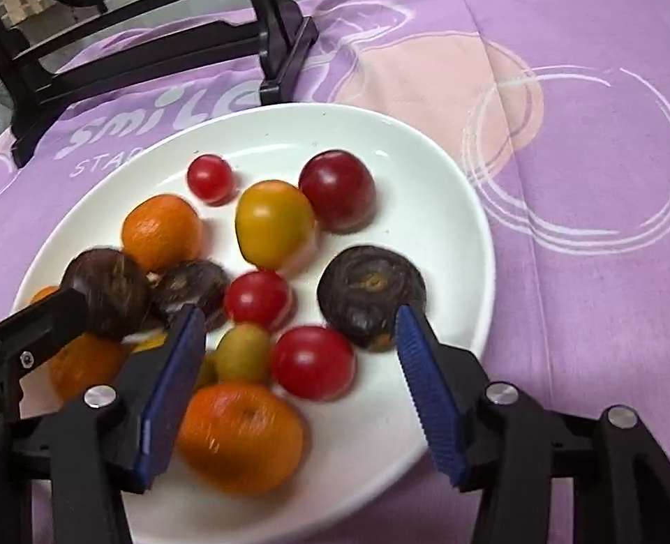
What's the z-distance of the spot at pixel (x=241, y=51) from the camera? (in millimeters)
The spot at pixel (x=241, y=51) sits about 336 mm away.
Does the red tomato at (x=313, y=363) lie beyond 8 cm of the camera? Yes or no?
Yes
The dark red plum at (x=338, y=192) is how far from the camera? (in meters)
0.199 m or so.
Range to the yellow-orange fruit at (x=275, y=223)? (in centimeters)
18.5 cm or so.
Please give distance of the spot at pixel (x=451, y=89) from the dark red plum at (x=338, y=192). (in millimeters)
Around 125 mm.
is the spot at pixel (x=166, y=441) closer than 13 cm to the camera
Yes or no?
Yes
